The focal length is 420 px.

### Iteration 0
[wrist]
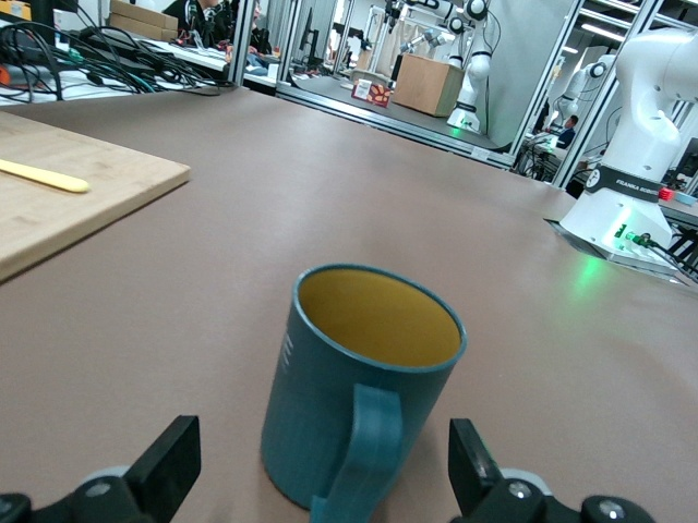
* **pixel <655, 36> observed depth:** 74.6 cm

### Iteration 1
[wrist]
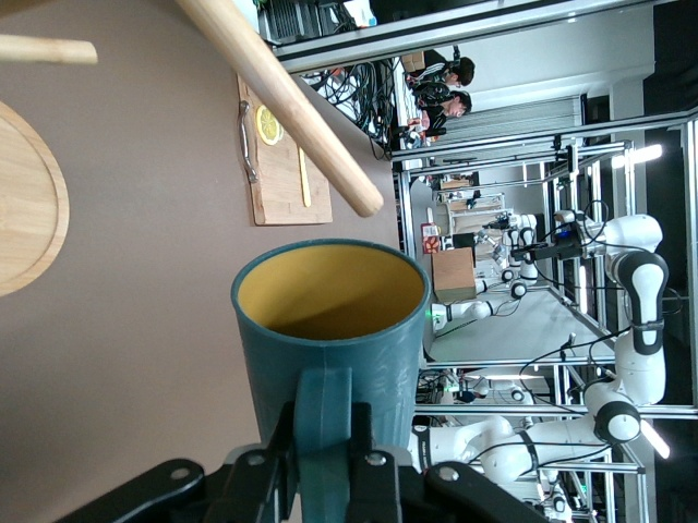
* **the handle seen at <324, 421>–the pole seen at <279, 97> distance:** 9.3 cm
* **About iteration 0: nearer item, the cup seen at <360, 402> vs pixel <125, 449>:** the cup seen at <360, 402>
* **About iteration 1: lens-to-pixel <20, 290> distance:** 29.3 cm

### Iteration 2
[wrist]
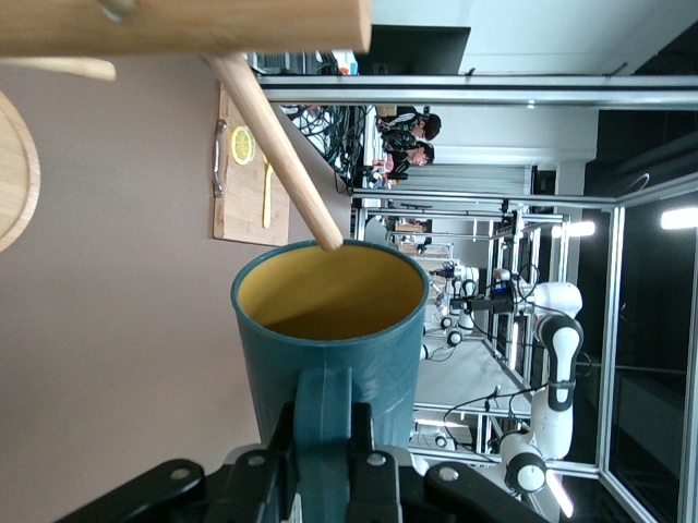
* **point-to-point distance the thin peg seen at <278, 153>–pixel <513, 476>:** 126.9 cm
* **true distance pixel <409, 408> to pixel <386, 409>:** 2.0 cm

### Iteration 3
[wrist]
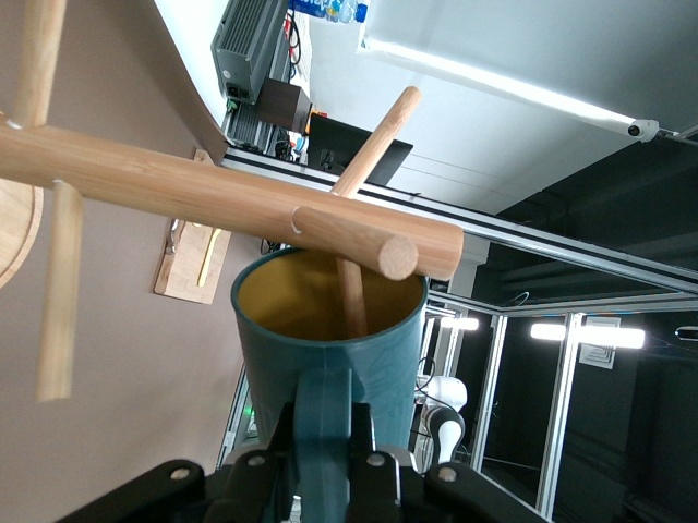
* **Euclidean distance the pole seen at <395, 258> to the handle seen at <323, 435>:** 6.7 cm

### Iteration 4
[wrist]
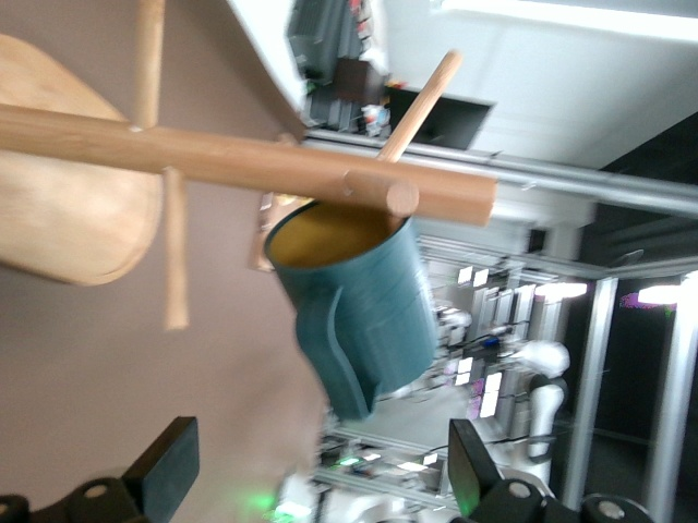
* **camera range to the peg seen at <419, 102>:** 21.5 cm

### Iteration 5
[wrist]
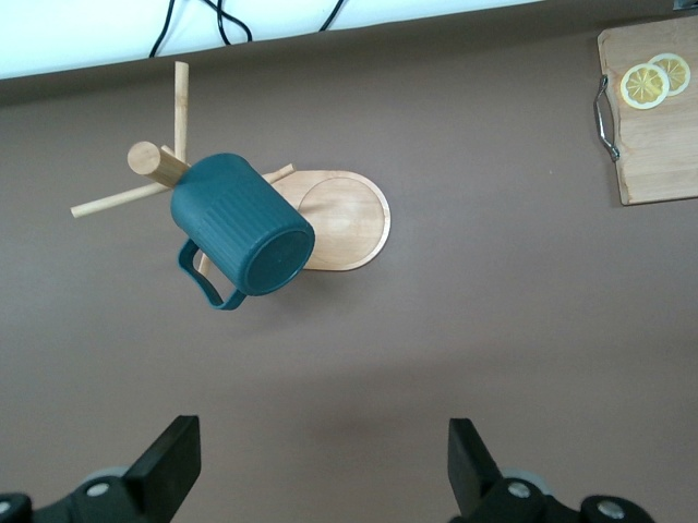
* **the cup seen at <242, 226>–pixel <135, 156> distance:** 9.0 cm
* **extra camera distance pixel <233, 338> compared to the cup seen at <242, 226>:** 27.8 cm
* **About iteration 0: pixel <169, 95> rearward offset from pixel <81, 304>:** 69.9 cm
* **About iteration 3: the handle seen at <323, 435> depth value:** 12.5 cm
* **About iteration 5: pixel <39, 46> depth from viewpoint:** 58.2 cm
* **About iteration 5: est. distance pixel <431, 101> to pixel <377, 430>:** 45.6 cm
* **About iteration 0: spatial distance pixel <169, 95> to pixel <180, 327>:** 87.5 cm
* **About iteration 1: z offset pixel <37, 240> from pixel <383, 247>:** 11.1 cm
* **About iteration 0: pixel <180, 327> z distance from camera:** 28.4 cm
